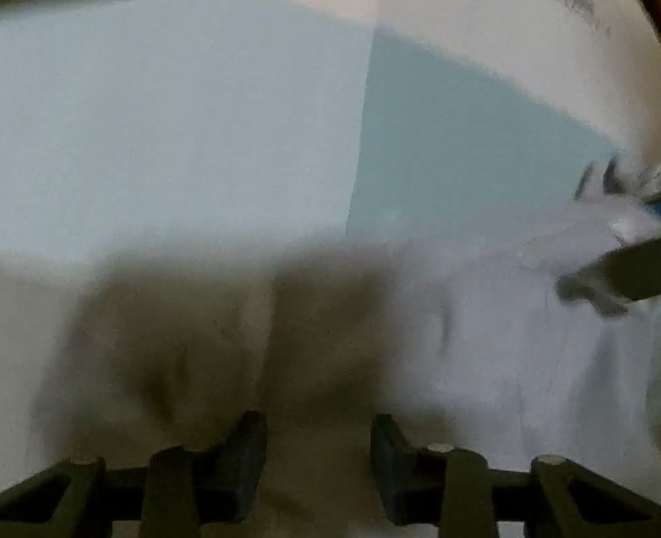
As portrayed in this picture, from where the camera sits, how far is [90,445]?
5.39 inches

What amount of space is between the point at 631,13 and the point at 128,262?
1.633ft

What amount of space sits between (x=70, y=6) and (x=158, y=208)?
11.9 centimetres

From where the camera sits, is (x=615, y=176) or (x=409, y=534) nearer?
(x=409, y=534)

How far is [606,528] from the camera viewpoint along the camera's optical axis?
0.210 ft

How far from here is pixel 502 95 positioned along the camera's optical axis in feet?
0.840

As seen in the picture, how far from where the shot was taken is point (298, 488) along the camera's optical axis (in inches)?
5.61

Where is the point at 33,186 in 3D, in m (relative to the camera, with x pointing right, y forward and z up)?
(-0.107, 0.159, 0.031)

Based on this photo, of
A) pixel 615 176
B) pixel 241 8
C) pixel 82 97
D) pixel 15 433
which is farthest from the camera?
pixel 615 176

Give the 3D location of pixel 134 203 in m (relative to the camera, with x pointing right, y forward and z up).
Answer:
(-0.070, 0.170, 0.024)

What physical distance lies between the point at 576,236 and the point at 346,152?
0.338ft

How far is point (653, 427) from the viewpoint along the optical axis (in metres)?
0.216

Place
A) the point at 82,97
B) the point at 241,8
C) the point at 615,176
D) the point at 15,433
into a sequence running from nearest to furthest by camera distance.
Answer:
the point at 15,433 → the point at 82,97 → the point at 241,8 → the point at 615,176

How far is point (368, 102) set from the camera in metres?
0.222

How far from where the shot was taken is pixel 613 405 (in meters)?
0.187

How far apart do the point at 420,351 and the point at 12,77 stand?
0.193 metres

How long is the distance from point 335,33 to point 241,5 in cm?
4.8

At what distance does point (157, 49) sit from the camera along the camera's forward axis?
0.196m

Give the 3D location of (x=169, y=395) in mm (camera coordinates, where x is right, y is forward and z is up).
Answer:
(-51, 151, -39)

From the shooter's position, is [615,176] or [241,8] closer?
[241,8]

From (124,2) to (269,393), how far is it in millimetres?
187

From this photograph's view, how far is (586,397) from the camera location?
7.22 inches

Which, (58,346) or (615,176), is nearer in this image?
(58,346)
